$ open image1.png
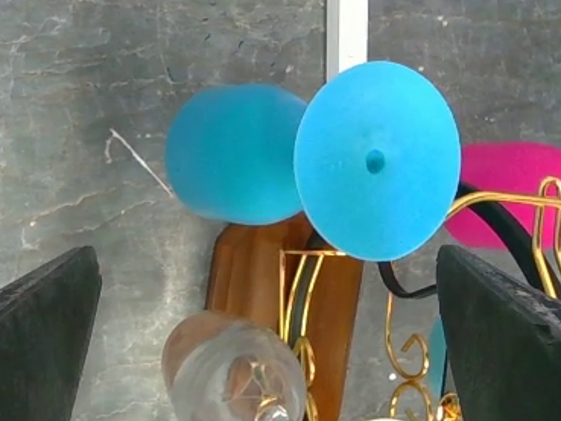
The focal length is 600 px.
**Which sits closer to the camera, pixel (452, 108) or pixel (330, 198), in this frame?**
pixel (330, 198)

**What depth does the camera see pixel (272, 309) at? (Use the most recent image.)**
approx. 48.2cm

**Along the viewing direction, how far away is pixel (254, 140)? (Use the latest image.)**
approx. 28.6cm

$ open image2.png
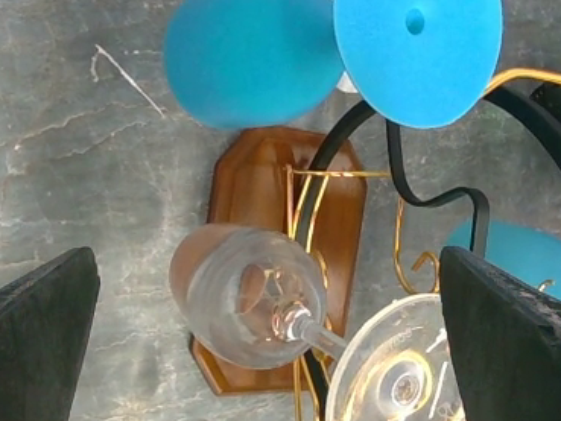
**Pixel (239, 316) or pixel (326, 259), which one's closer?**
pixel (239, 316)

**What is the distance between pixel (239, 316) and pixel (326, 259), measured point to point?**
approx. 24.2cm

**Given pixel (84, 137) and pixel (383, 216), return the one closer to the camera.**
pixel (84, 137)

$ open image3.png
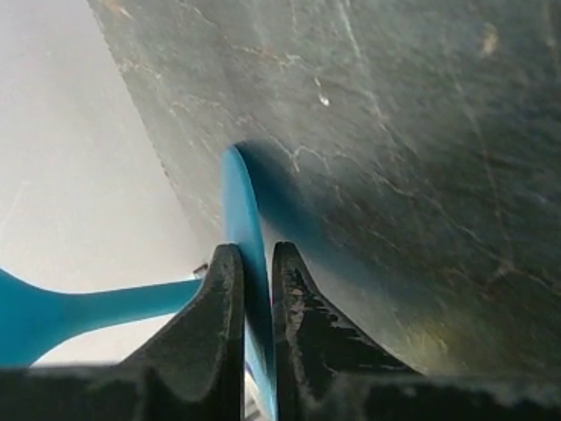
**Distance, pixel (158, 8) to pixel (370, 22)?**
approx. 9.6cm

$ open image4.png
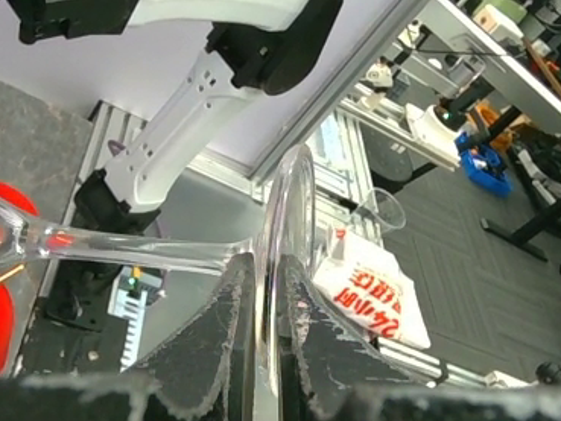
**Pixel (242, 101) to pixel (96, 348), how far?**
approx. 33.3cm

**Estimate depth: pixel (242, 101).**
approx. 57.6cm

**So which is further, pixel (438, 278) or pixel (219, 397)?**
pixel (438, 278)

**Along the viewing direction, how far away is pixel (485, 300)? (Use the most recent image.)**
approx. 281.6cm

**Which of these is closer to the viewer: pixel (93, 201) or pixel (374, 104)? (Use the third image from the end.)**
pixel (374, 104)

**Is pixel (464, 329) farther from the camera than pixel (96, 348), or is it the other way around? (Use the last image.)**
pixel (464, 329)

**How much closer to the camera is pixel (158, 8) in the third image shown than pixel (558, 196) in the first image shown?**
13.3cm

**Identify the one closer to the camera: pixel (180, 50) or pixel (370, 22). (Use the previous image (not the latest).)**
pixel (370, 22)

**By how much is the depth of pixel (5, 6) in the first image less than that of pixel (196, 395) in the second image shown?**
8.1cm

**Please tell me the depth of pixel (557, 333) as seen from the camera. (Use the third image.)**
approx. 7.2cm

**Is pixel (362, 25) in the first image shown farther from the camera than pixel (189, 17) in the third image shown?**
yep

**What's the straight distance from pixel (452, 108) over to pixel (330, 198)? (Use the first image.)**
approx. 38.9cm

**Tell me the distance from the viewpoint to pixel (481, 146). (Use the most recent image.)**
approx. 372.2cm

